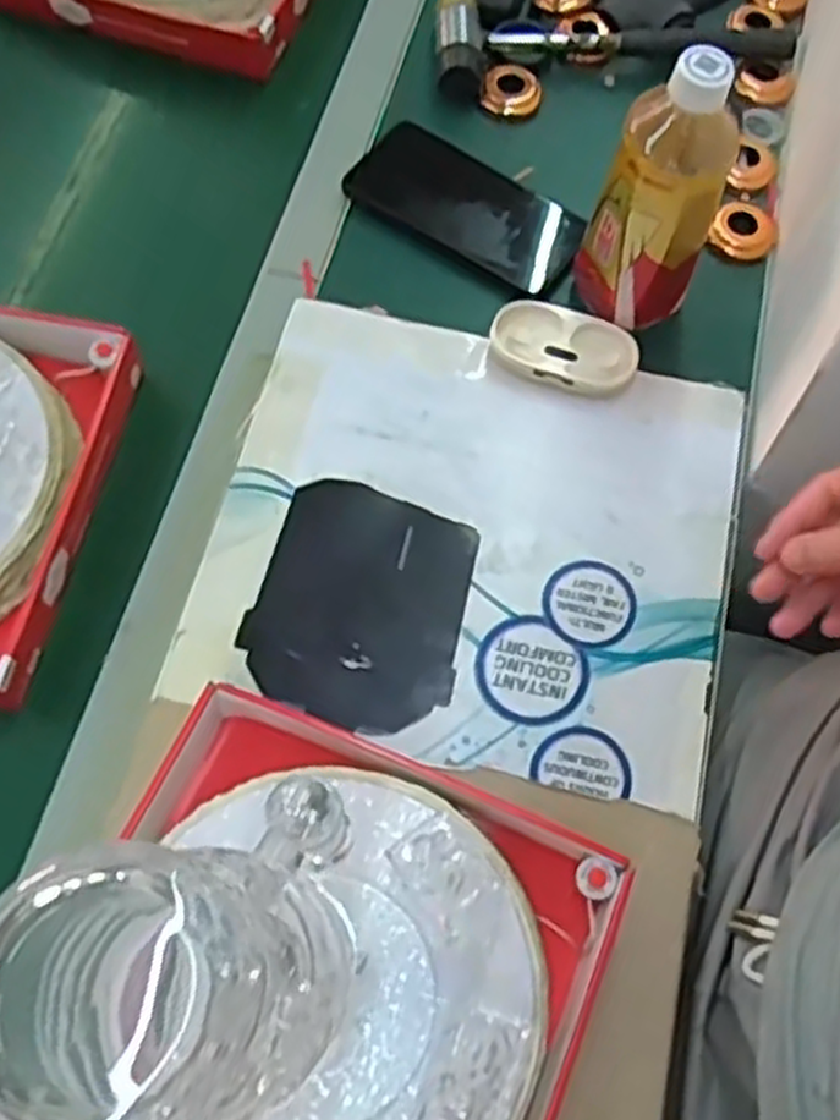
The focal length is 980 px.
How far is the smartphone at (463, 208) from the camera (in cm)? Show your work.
Opposite edges: (363, 155), (569, 269)
Real span across the view: about 15.9 cm
Span in the image = sqrt((569 - 363)^2 + (269 - 155)^2) = 235 px
Distance from the camera = focal length * real span / span in the image = 980 * 15.9 / 235 = 66.3 cm
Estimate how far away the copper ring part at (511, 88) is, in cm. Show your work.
Opposite edges: (480, 93), (543, 93)
Real span across the view: about 4.6 cm
Span in the image = 543 - 480 = 63 px
Distance from the camera = focal length * real span / span in the image = 980 * 4.6 / 63 = 71.6 cm
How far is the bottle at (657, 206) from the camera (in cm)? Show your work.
Opposite edges: (716, 47), (615, 324)
Real span across the view: about 17.2 cm
Span in the image = sqrt((716 - 615)^2 + (324 - 47)^2) = 295 px
Distance from the camera = focal length * real span / span in the image = 980 * 17.2 / 295 = 57.1 cm
